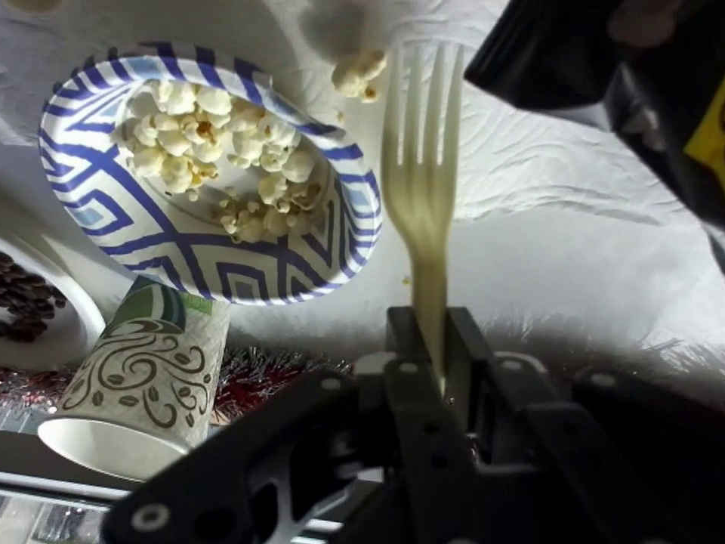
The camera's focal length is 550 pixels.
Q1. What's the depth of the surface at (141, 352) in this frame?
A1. Approximately 10.9 inches

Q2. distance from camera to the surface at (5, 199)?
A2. Approximately 12.4 inches

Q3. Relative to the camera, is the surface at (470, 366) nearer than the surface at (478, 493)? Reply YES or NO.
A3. NO

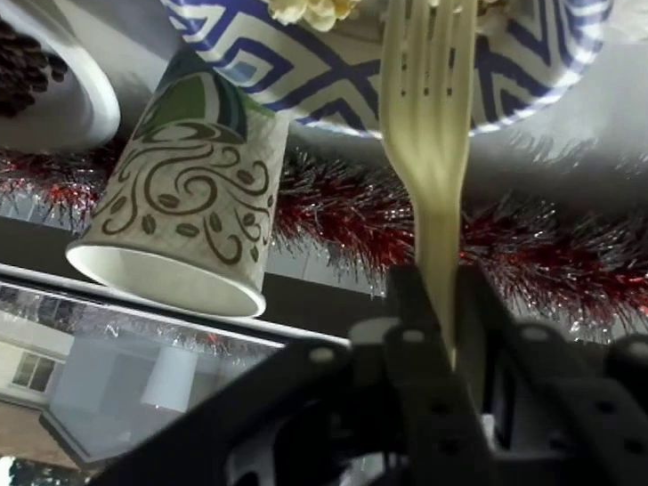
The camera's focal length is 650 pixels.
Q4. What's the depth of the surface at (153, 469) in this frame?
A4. Approximately 3.6 inches

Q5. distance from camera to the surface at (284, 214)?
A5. Approximately 15.6 inches

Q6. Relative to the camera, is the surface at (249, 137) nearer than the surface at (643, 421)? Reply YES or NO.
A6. NO

